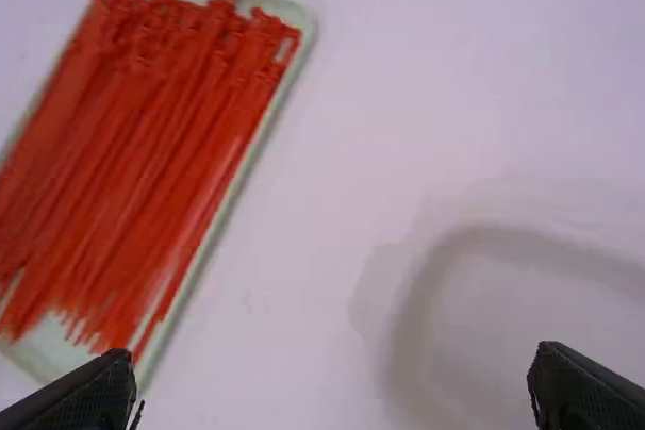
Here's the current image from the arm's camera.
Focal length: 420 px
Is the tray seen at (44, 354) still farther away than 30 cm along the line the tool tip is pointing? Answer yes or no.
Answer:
no
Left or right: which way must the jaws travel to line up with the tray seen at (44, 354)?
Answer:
left
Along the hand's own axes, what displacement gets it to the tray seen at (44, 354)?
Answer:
23.9 cm to the left, 17.8 cm down, 18.5 cm forward
